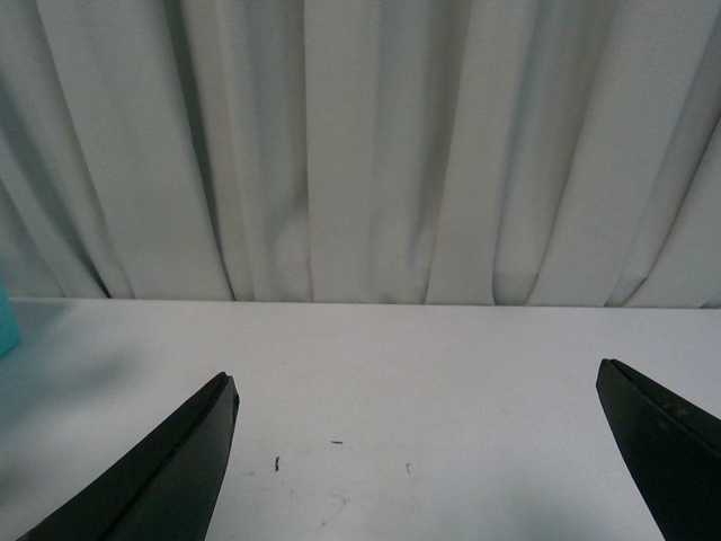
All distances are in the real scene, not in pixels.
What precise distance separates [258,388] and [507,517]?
26.2cm

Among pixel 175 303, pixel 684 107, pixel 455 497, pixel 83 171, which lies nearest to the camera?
pixel 455 497

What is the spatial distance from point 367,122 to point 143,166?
0.816 feet

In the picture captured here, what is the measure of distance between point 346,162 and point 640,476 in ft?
1.345

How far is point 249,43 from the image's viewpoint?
0.401 m

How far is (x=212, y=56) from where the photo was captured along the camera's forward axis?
1.420 ft

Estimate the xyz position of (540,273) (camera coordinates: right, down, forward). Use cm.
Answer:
(21.7, -0.3, 54.1)

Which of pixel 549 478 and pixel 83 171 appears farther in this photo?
pixel 83 171

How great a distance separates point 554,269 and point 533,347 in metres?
0.098

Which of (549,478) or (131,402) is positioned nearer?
(549,478)

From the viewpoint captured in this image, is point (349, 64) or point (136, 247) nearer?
point (349, 64)

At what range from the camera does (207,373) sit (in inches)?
19.17

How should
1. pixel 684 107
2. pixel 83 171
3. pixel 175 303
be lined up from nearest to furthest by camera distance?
pixel 684 107, pixel 83 171, pixel 175 303

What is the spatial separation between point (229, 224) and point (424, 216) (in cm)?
23.3

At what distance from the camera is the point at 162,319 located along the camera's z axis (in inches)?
22.51

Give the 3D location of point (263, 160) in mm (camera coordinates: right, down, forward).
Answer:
(-103, -122, 473)

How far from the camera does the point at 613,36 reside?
1.255 ft

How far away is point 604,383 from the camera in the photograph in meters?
0.097

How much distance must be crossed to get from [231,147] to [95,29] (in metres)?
0.151

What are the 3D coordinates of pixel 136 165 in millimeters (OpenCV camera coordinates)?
(-242, -120, 482)

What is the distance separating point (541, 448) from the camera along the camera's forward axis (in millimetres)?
398

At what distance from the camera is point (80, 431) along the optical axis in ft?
1.387

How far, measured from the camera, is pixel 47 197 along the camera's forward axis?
523mm
